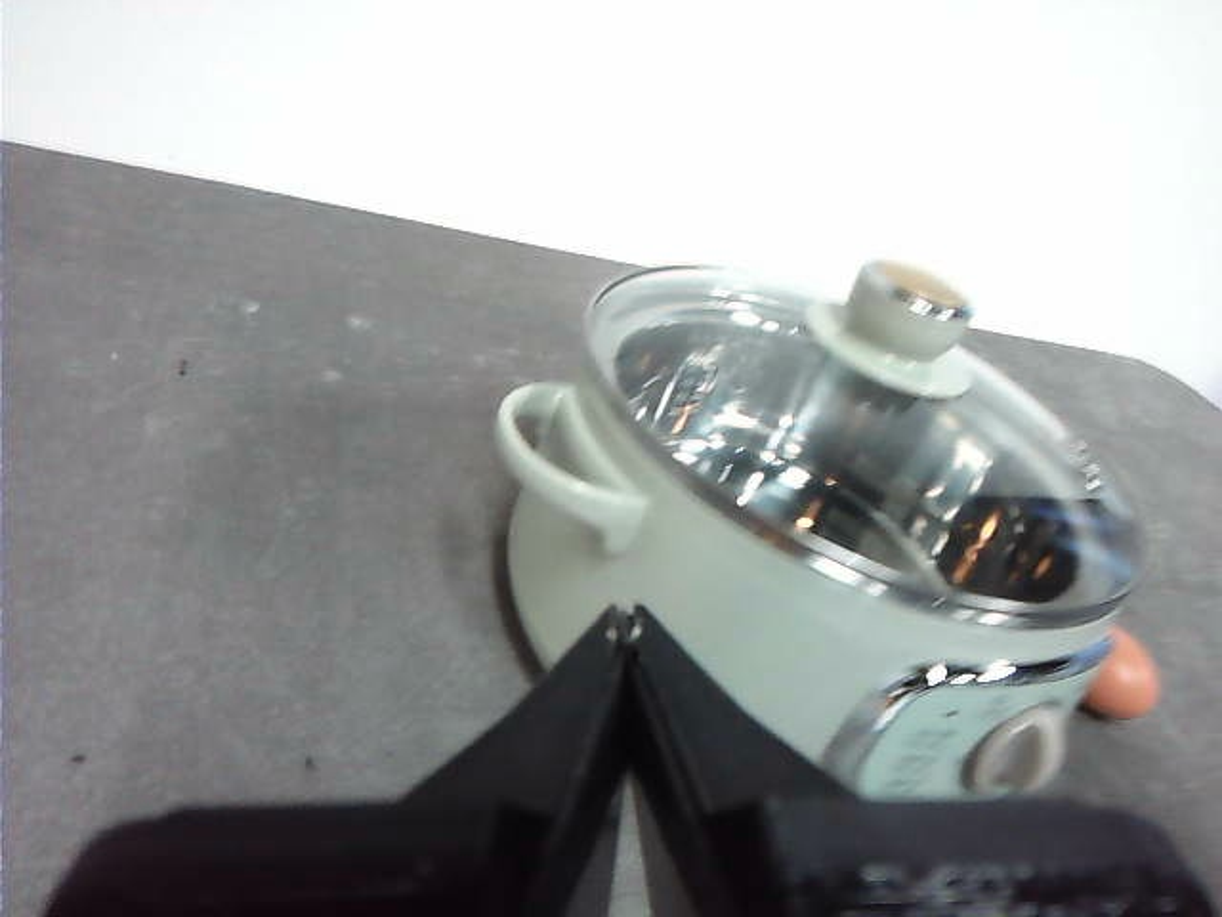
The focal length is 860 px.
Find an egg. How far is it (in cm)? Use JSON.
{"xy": [1123, 675], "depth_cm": 45.5}
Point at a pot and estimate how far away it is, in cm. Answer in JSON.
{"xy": [764, 612], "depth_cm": 27.3}
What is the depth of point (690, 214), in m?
0.80
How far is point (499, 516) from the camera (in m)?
0.45
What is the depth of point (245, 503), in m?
0.40
